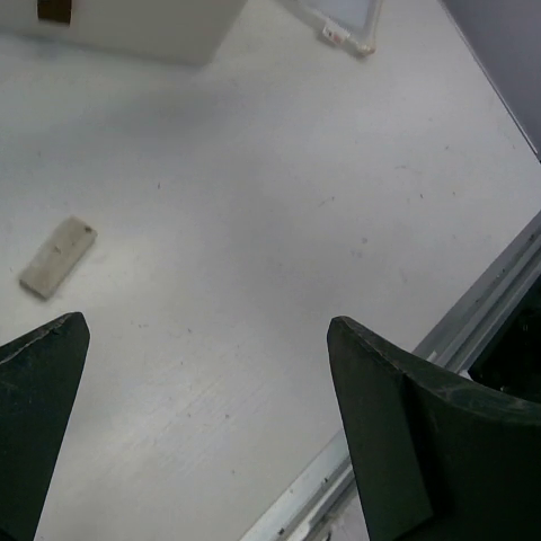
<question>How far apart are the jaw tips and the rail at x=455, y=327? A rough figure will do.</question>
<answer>36 centimetres.</answer>
